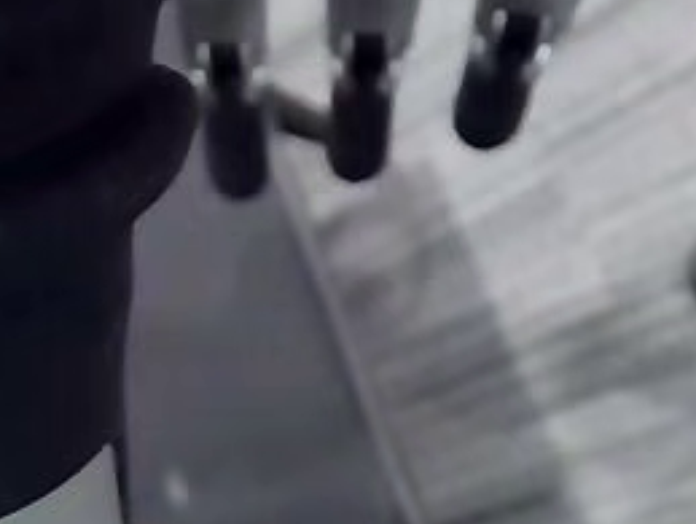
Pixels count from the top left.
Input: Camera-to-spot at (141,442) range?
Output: 34.1 centimeters
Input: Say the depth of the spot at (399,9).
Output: 14.3 centimeters
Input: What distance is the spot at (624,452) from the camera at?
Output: 60.2 centimeters
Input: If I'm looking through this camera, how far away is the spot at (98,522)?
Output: 7.6 centimeters
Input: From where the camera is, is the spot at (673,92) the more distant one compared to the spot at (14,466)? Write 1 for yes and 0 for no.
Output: 1
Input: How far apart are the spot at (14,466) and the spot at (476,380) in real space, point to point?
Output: 61.5 centimeters
